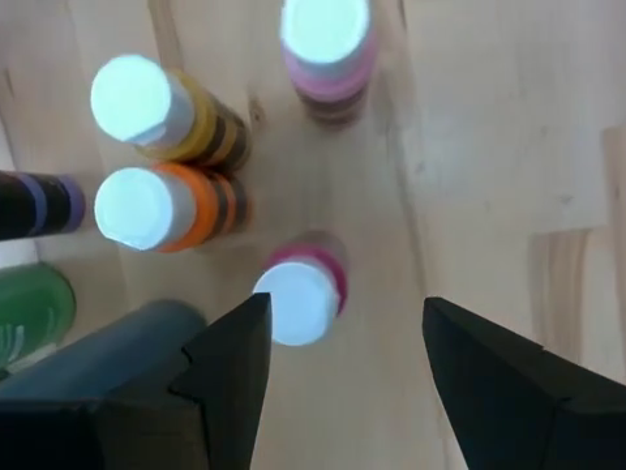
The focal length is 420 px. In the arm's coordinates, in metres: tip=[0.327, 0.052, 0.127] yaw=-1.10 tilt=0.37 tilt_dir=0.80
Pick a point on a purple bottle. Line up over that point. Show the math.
Purple bottle: at (12, 204)
Where the gripper would land: (357, 273)
Offset right in the image ≈ -0.150 m
Offset up in the image ≈ 0.034 m
Image right, in the arm's axes = (cos(yaw), sin(yaw)) = (cos(-1.10), sin(-1.10)) = (0.454, -0.891)
Image up, in the arm's axes = (-sin(yaw), cos(yaw)) = (0.891, 0.454)
Move = offset right × image right + offset up × image up = -0.150 × (0.454, -0.891) + 0.034 × (0.891, 0.454) = (-0.038, 0.149) m
Target = tip + move = (0.327, 0.052) + (-0.038, 0.149) = (0.289, 0.201) m
Distance to move = √((-0.038)² + 0.149²) = 0.154 m
Already lined up (within 0.02 m)? 0.154 ≥ 0.02, so no
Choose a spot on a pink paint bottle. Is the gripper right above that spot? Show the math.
Pink paint bottle: at (327, 34)
Where the gripper would land: (357, 273)
Offset right in the image ≈ -0.006 m
Offset up in the image ≈ 0.078 m
Image right, in the arm's axes = (cos(yaw), sin(yaw)) = (cos(-1.10), sin(-1.10)) = (0.454, -0.891)
Image up, in the arm's axes = (-sin(yaw), cos(yaw)) = (0.891, 0.454)
Move = offset right × image right + offset up × image up = -0.006 × (0.454, -0.891) + 0.078 × (0.891, 0.454) = (0.067, 0.041) m
Target = tip + move = (0.327, 0.052) + (0.067, 0.041) = (0.394, 0.093) m
Distance to move = √(0.067² + 0.041²) = 0.079 m
Lined up (within 0.02 m)? 0.079 ≥ 0.02, so no
